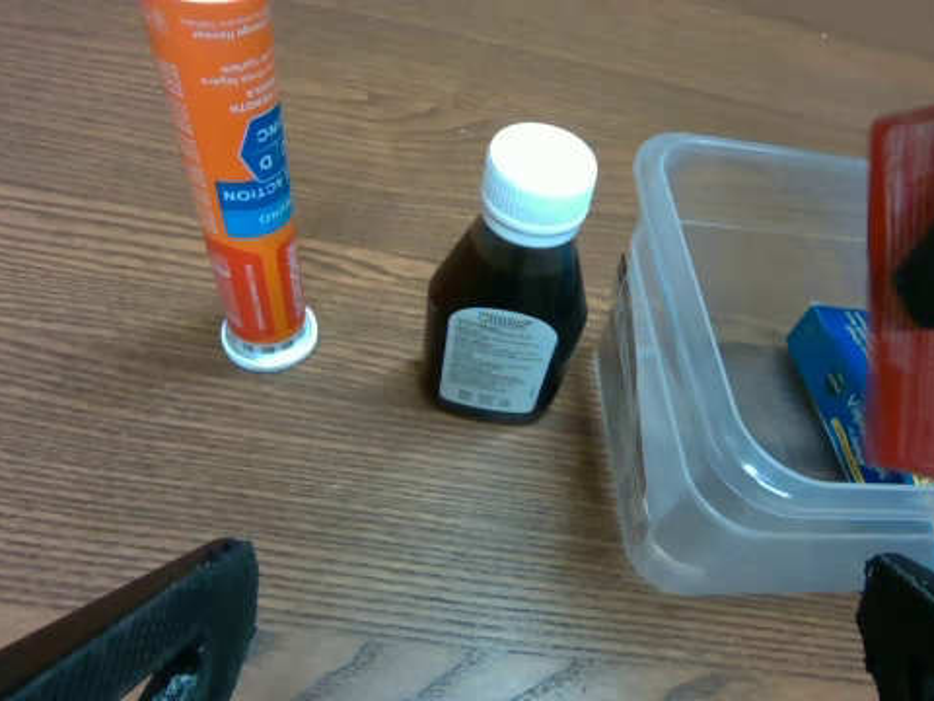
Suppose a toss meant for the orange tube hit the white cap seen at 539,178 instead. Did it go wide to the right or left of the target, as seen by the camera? right
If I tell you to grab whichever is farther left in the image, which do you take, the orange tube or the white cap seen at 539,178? the orange tube
